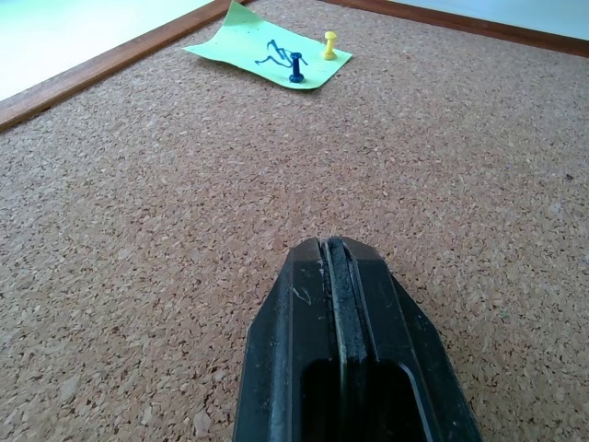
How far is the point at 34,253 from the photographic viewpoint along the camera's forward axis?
4.37 inches

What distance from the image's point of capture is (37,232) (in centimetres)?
11.6

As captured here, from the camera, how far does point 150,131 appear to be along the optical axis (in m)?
0.15

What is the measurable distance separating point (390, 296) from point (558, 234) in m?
0.08

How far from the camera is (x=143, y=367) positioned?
0.09 metres

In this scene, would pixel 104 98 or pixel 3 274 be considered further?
pixel 104 98

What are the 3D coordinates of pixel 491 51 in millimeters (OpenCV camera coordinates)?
(113, -100, 205)

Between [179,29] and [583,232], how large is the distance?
227mm

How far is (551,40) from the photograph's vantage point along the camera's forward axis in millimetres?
211

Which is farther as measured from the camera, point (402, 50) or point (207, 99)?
point (402, 50)

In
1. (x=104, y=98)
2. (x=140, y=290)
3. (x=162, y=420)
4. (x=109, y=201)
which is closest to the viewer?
(x=162, y=420)

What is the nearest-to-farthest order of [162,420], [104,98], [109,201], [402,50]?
[162,420]
[109,201]
[104,98]
[402,50]

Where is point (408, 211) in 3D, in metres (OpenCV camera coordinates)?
(0.039, -0.005, 0.125)

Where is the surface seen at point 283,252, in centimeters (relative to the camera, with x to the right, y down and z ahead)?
(-0.3, 0.9, 11.2)

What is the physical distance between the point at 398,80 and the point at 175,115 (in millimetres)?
110

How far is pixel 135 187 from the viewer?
0.428 feet

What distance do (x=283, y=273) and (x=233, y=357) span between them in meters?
0.03

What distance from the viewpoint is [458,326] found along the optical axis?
0.320ft

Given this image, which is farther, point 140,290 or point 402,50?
point 402,50

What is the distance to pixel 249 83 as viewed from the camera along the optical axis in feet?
0.59

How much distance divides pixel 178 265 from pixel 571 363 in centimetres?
11.0

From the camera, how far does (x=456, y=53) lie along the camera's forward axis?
0.20 metres

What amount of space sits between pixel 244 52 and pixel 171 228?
0.419 feet
